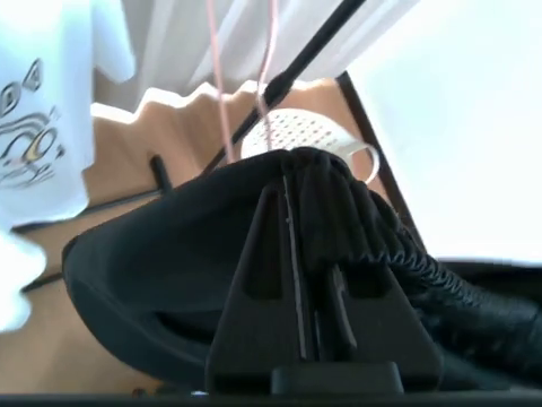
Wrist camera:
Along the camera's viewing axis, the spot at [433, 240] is 161.7 cm out.
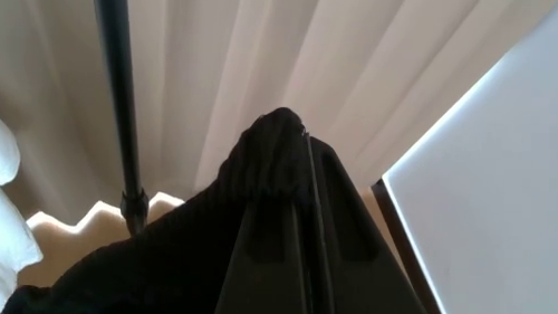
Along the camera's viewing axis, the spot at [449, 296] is 125.8 cm out.
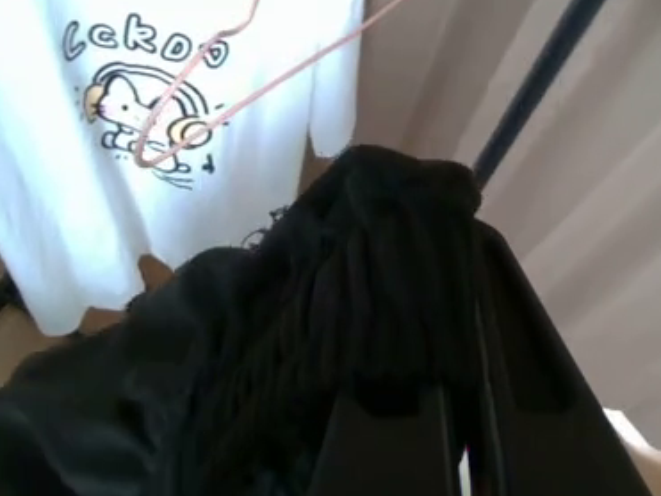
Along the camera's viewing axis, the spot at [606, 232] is 98.7 cm out.
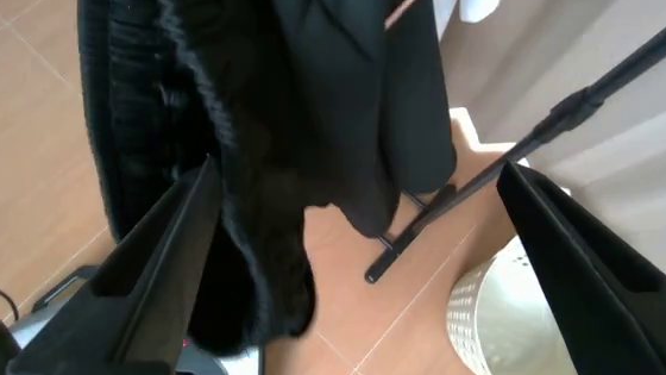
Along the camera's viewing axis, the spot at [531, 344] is 111.7 cm out.
